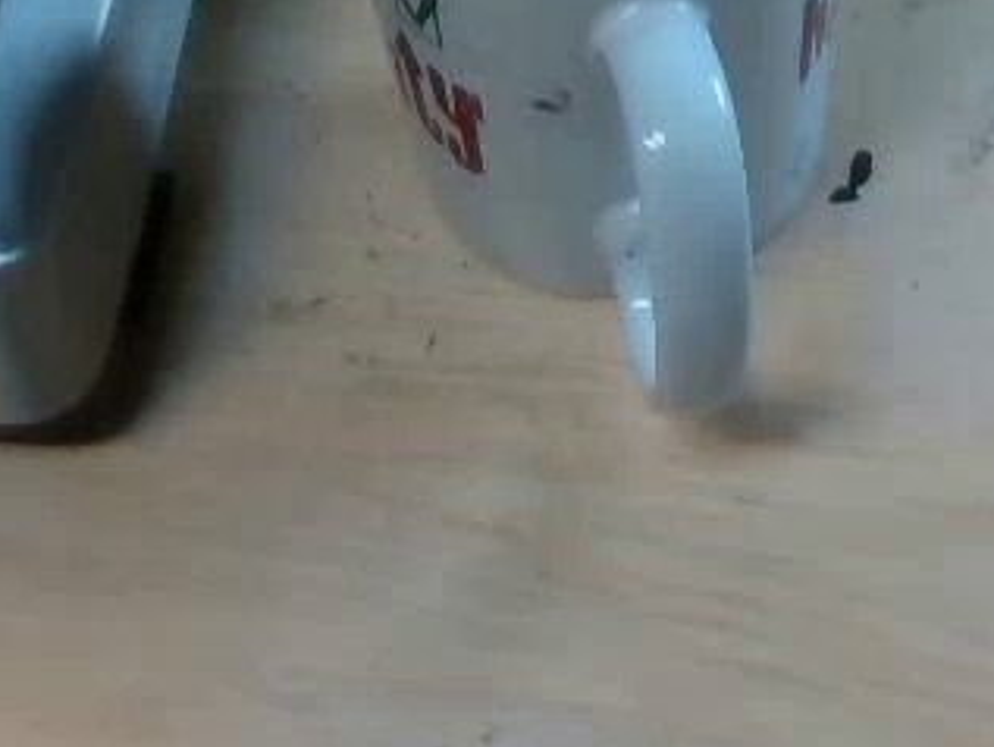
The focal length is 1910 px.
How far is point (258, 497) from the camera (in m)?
0.358
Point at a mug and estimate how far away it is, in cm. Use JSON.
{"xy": [587, 39], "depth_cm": 30.0}
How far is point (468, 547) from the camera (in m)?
0.350
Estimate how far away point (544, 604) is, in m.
0.344
